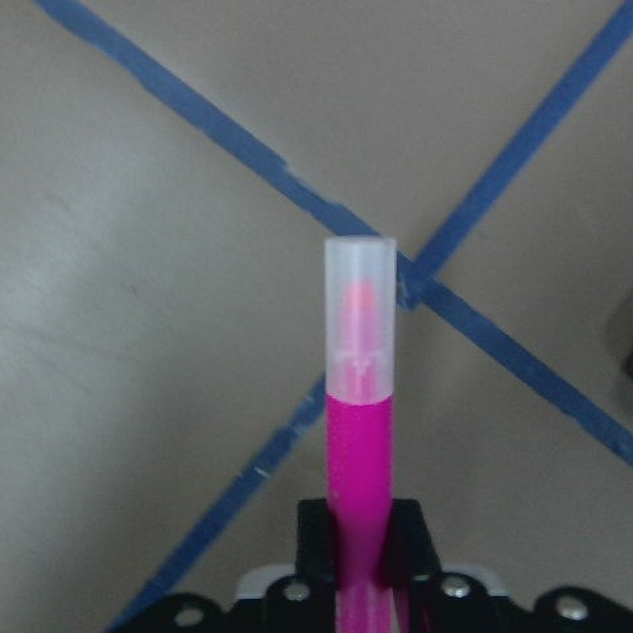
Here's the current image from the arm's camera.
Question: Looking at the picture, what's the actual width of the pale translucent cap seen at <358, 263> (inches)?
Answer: Somewhere near 0.6 in.

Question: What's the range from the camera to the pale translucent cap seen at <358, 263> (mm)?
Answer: Close to 134 mm.

